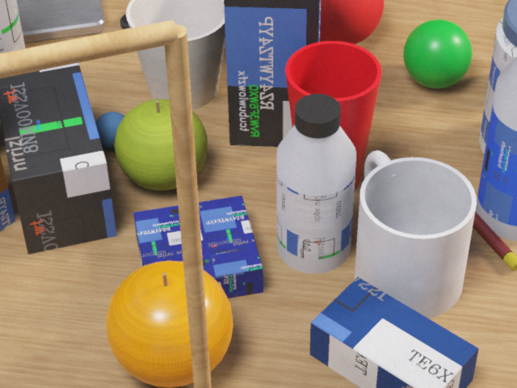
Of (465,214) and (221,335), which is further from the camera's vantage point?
(465,214)

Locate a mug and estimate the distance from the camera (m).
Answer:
[415,211], 0.831 m

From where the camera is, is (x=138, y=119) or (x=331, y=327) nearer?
(x=331, y=327)

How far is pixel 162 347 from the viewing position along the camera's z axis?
715 millimetres

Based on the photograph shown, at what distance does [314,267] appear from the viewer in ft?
2.72

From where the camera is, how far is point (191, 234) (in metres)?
0.48

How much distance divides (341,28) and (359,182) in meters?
0.15

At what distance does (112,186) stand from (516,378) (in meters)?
0.34

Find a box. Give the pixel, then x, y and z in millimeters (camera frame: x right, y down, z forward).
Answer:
[388, 343], at (83, 95, 743)

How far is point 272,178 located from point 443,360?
232 mm

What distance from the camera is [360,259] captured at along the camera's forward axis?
2.618 feet

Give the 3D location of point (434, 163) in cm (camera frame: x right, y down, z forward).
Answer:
(12.0, -2.1, 79.5)

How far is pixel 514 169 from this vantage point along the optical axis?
809 millimetres

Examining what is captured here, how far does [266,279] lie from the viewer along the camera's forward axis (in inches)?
32.69

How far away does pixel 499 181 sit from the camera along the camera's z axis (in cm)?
82.4

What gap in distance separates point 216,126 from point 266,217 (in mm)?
112

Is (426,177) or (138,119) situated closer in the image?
(426,177)

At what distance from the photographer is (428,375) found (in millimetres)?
725

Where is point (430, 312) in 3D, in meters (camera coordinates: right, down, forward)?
(0.117, 0.081, 0.798)
